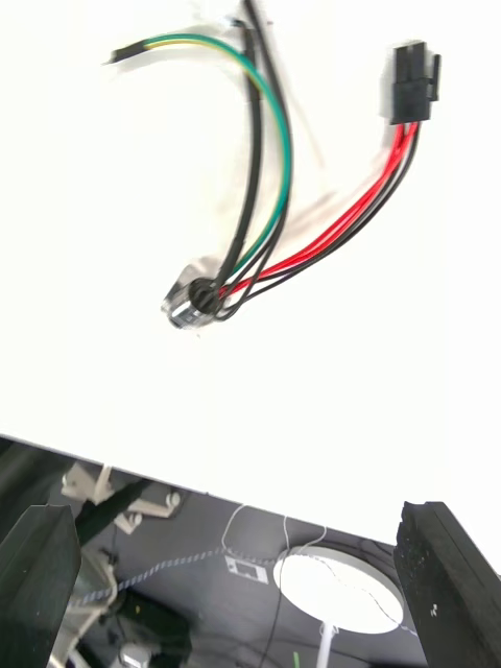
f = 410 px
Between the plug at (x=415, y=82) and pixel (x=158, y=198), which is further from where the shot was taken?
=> pixel (x=158, y=198)
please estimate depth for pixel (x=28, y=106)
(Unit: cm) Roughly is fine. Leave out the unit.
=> 22
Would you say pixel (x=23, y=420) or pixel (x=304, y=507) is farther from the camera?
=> pixel (x=23, y=420)
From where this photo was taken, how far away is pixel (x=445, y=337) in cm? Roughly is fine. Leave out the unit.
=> 20
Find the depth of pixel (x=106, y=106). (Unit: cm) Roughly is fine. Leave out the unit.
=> 20
